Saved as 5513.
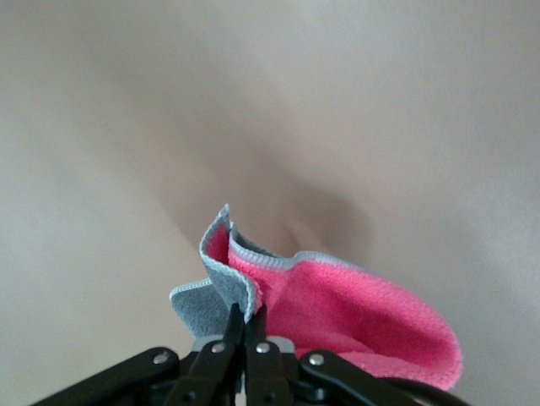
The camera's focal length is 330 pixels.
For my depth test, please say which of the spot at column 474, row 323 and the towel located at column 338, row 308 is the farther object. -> The more distant is the spot at column 474, row 323.
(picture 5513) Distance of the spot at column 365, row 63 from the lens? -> It's 24.4 cm away.
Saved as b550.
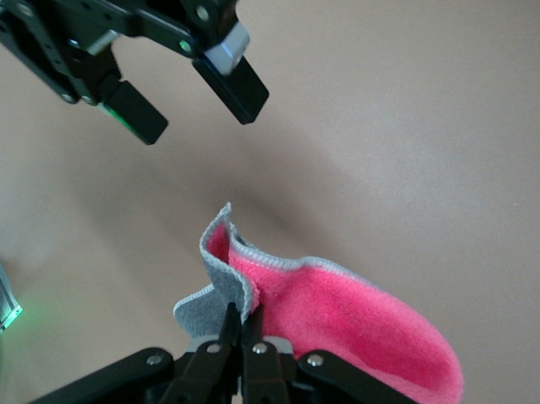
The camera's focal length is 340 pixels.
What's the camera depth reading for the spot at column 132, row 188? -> Looks like 51.9 cm.
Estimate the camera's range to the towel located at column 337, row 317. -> Maybe 15.9 cm.
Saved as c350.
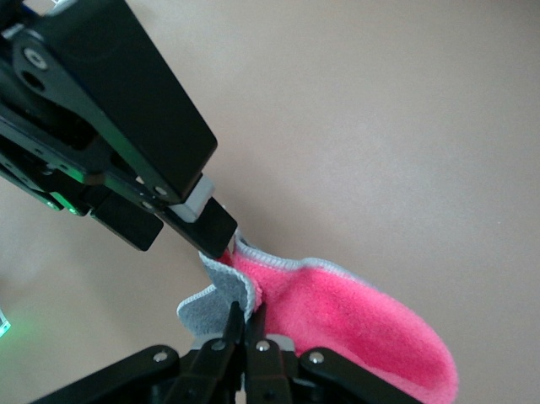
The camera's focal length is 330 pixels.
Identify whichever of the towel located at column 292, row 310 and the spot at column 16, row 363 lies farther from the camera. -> I think the spot at column 16, row 363.
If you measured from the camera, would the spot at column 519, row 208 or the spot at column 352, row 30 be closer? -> The spot at column 519, row 208 is in front.
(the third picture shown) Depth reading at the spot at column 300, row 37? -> 46.4 cm, roughly.
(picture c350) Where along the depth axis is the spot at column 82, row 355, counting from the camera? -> Roughly 48.0 cm.
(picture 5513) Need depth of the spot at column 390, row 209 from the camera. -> Its depth is about 26.5 cm.
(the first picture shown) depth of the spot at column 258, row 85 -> Roughly 27.2 cm.
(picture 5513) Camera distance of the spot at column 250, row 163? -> Around 29.1 cm.
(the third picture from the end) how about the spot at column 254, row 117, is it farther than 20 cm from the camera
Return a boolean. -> true
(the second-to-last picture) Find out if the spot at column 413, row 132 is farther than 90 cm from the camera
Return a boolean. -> false
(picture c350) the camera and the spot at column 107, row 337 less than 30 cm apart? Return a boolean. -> false
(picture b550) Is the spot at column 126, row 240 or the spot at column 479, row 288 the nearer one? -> It looks like the spot at column 479, row 288 is nearer.
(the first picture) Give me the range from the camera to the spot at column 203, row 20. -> It's roughly 27.3 cm from the lens.
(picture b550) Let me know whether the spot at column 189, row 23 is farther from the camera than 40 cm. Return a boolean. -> false
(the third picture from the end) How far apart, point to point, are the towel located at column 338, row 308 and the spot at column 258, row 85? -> My estimate is 19.1 cm.
